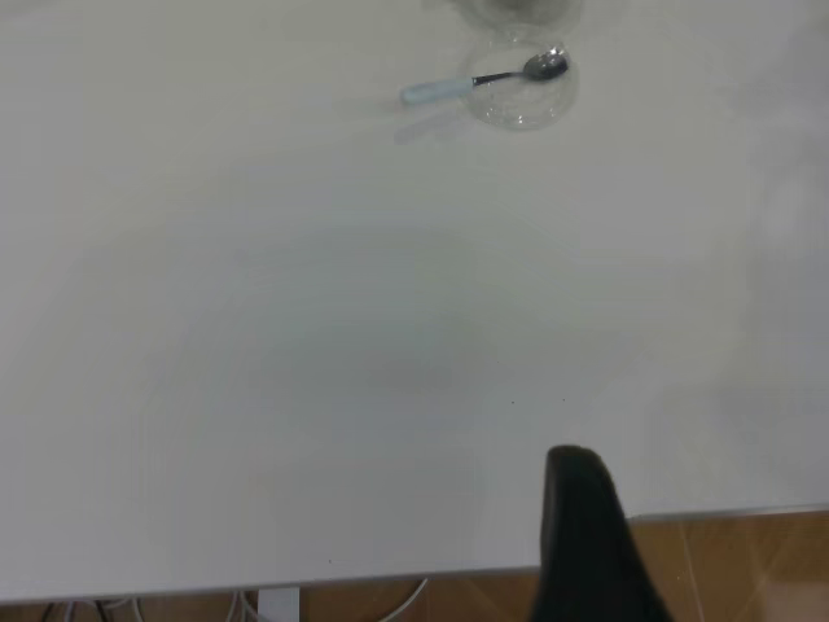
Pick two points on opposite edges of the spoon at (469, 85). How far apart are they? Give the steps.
Physical size ≈ 12.7 cm
Endpoints: (406, 103), (567, 59)
Apparent size = √((567 - 406)² + (103 - 59)²) = 167 px
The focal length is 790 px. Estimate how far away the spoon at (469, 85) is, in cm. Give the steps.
Distance from the camera = focal length · physical size / apparent size = 790 · 12.7 / 167 = 60.1 cm
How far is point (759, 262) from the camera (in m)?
0.527
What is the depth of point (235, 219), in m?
0.544
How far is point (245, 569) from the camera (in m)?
0.445
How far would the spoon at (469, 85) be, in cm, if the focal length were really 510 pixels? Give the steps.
Distance from the camera = focal length · physical size / apparent size = 510 · 12.7 / 167 = 38.8 cm
